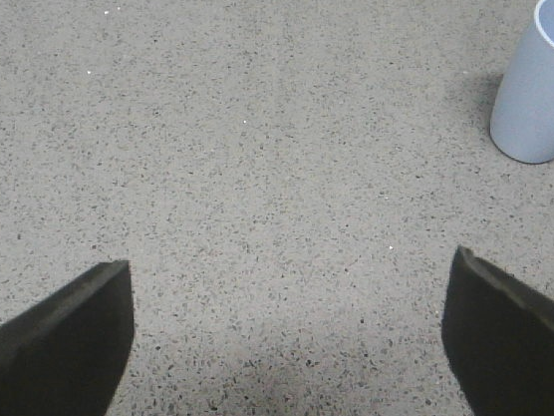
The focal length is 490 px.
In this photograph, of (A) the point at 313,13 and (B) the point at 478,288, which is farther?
(A) the point at 313,13

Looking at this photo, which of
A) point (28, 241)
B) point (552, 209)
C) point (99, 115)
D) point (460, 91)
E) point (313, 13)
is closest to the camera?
point (28, 241)

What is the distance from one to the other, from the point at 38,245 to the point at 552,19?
0.364 meters

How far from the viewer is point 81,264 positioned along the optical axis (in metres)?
0.311

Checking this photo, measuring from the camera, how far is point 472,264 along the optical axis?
0.099 metres

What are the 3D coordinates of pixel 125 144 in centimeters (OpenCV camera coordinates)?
(-11.1, -4.7, 35.9)

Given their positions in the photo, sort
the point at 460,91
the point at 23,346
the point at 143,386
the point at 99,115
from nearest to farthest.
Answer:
the point at 23,346
the point at 143,386
the point at 99,115
the point at 460,91

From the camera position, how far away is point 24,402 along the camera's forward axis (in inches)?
2.82

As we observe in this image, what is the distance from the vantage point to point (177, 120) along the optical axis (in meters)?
0.372

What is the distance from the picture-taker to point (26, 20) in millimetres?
422

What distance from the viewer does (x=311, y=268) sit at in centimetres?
31.4

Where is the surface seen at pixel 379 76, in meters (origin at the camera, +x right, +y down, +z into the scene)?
(0.086, -0.111, 0.404)

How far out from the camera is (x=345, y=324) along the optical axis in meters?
0.297

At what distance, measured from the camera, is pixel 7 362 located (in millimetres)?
68

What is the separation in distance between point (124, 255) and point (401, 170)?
0.657ft

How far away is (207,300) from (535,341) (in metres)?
0.240

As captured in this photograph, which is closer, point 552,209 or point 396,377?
point 396,377

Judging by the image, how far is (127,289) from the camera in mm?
106

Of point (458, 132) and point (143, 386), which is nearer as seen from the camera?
point (143, 386)

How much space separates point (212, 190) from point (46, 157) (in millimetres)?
121

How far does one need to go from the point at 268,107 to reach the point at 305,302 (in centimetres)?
16.0

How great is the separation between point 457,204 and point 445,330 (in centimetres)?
25.3

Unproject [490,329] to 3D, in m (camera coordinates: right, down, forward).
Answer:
(0.039, 0.022, 0.091)
